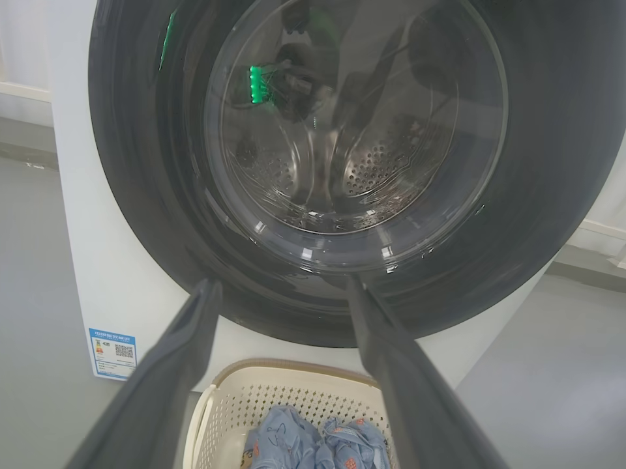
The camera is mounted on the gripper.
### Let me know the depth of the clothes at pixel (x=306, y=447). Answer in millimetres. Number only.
443

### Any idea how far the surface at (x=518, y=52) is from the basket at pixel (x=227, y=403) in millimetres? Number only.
528

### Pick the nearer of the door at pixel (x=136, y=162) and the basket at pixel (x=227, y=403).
door

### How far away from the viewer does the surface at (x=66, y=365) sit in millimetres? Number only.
509

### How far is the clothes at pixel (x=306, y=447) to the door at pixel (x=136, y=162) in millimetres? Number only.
423

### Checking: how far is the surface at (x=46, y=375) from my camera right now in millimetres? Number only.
487

